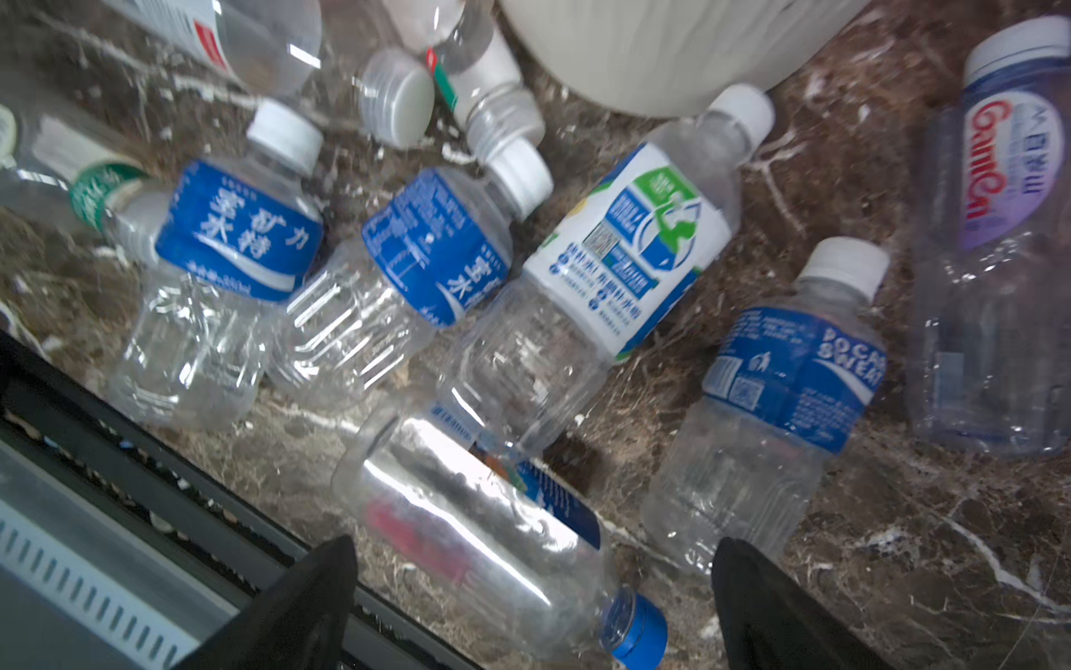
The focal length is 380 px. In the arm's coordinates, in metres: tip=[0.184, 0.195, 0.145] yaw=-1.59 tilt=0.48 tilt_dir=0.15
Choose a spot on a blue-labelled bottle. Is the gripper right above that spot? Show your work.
Blue-labelled bottle: pixel (797, 371)
Where the gripper would land: (545, 436)
Error right in the picture ≈ 0.110 m
Error up in the picture ≈ 0.041 m
Picture right, in the arm's axes = (cos(yaw), sin(yaw)) = (cos(-1.59), sin(-1.59)) = (-0.019, -1.000)
Picture up, in the arm's axes = (-sin(yaw), cos(yaw)) = (1.000, -0.019)
Move = error right * picture right + error up * picture up = 0.110 * (-0.019, -1.000) + 0.041 * (1.000, -0.019) = (0.039, -0.111) m
Target = tip + move = (0.184, 0.195) + (0.039, -0.111) = (0.223, 0.084) m
Distance to move = sqrt(0.039^2 + (-0.111)^2) = 0.118 m
Lined up (within 0.02 m)? 0.118 >= 0.02, so no
